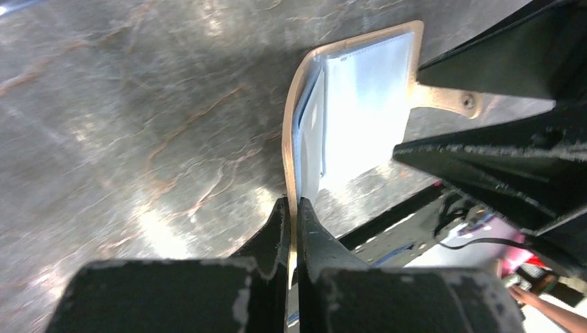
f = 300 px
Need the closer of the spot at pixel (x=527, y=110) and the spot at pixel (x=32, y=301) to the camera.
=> Should be the spot at pixel (x=32, y=301).
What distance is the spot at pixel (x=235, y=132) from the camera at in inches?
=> About 6.3 inches.
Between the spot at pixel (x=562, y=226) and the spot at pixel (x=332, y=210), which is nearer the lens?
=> I'd say the spot at pixel (x=332, y=210).
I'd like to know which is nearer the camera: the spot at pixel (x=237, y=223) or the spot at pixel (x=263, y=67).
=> The spot at pixel (x=263, y=67) is nearer.
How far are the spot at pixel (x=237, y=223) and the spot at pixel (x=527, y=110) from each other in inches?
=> Estimated: 13.3 inches.
